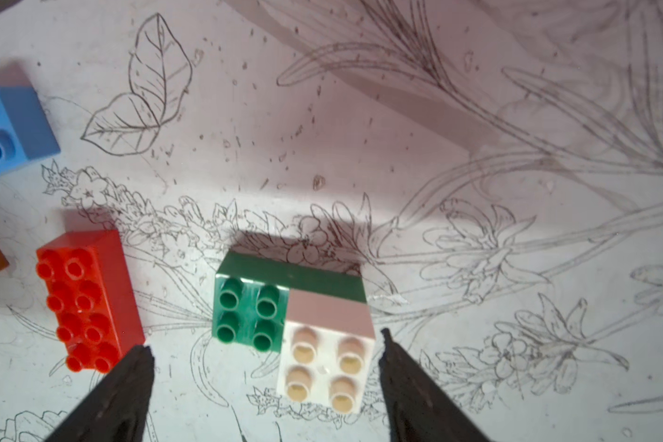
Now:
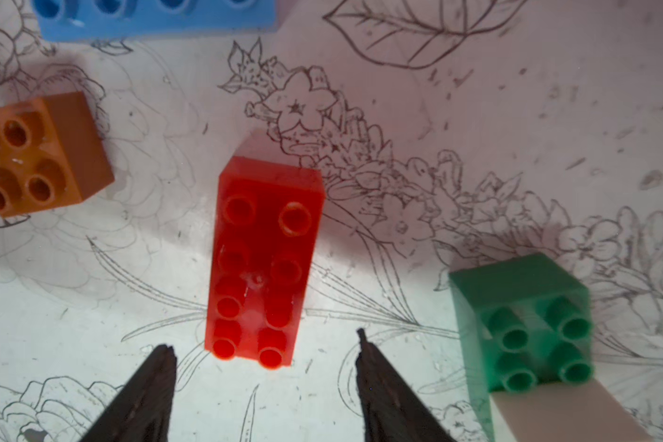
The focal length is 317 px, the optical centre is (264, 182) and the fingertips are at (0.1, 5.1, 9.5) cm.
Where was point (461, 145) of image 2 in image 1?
[189, 191]
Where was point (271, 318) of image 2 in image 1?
[90, 336]
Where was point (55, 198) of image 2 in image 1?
out of view
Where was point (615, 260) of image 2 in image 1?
[329, 243]
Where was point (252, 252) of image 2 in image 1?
[62, 296]
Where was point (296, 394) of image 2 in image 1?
[171, 396]
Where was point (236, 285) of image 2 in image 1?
[64, 320]
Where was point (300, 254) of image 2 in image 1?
[89, 290]
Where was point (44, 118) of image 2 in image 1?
out of view
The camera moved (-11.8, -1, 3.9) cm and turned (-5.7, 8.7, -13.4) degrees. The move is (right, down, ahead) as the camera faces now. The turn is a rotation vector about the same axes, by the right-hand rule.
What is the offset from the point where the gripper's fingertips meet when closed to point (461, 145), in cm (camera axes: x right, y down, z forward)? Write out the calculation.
In image 1: (189, 191)
Lens distortion: small
Without the rotation = (189, 191) rotated by (5.7, -8.7, 13.4) degrees = (139, 135)
Parallax in x = 139 - 461 = -322 px
Pixels from centre = 139 - 264 = -125 px
Depth = (focal length · move right - pixels from centre · move ahead) / parallax = (317 · (-11.8) - (-125) · 3.9) / (-322) = (-3740.6 - (-487.5)) / (-322) = -3253.1 / (-322) = 10.1 cm
Right of the camera = (x - centre x) · depth / focal length = (461 - 264) · 10.1 / 317 = 6.3 cm
Down from the camera = (y - centre y) · depth / focal length = (145 - 182) · 10.1 / 317 = -1.2 cm
From the fingertips = (right, down, depth) - fingertips = (6.3, -1.2, 10.1) - (0.1, 5.1, 9.5) = (6.2, -6.3, 0.6) cm
If I closed now, would that point be between the fingertips? no
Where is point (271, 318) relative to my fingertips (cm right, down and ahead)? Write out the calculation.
In image 1: (90, 336)
Lens distortion: small
Without the rotation = (90, 336) rotated by (5.7, -8.7, 13.4) degrees = (-1, 261)
Parallax in x = -1 - 271 = -272 px
Pixels from centre = -1 - 264 = -265 px
Depth = (focal length · move right - pixels from centre · move ahead) / parallax = (317 · (-11.8) - (-265) · 3.9) / (-272) = (-3740.6 - (-1033.5)) / (-272) = -2707.1 / (-272) = 10.0 cm
Right of the camera ≈ 0.2 cm
Down from the camera ≈ 4.0 cm
From the fingertips = (right, down, depth) - fingertips = (0.2, 4.0, 10.0) - (0.1, 5.1, 9.5) = (0.1, -1.1, 0.5) cm
If I closed now, would that point be between the fingertips? maybe
